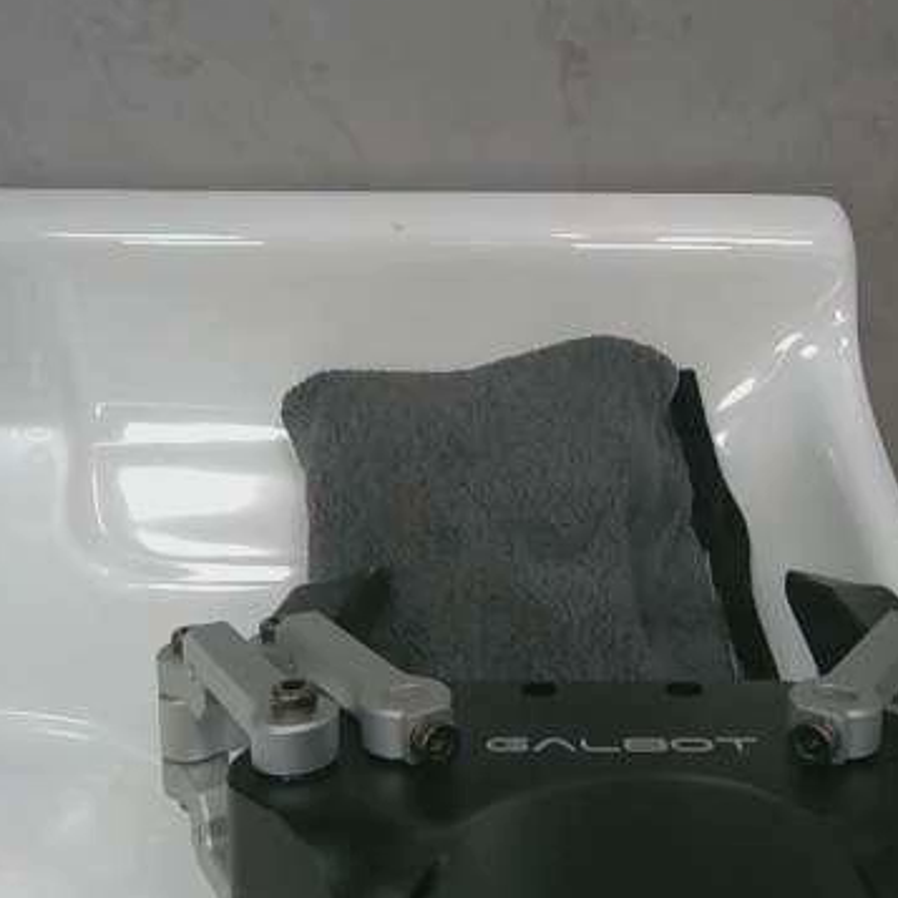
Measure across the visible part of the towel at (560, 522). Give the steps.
True size ≈ 10.5 cm
Opposite edges: (308, 555), (732, 500)
Size in the image = √((732 - 308)² + (555 - 500)²) = 428 px
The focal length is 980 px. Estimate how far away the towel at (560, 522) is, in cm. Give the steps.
Depth = focal length · true size / size in the image = 980 · 10.5 / 428 = 24.0 cm
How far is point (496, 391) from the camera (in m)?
0.244
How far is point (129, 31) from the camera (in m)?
0.244
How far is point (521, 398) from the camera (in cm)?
24.1
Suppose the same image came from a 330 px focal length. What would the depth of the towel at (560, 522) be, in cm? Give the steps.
Depth = focal length · true size / size in the image = 330 · 10.5 / 428 = 8.1 cm
